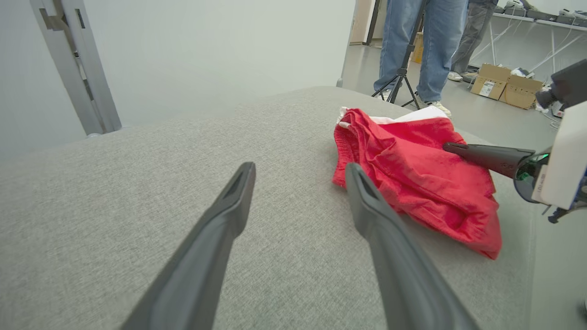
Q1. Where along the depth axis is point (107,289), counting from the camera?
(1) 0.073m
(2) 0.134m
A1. 2

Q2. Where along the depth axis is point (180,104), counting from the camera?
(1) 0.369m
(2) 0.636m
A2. 2

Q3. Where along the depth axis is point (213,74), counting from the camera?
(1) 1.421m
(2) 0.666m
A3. 2

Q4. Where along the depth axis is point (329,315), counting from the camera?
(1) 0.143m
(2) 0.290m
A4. 1

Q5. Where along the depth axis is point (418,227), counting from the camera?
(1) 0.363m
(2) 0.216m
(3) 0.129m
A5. 2

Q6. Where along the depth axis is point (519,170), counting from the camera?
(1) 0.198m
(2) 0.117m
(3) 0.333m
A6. 1

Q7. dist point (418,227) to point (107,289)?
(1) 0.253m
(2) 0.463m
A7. 1

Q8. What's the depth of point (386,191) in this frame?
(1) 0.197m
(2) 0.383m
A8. 1

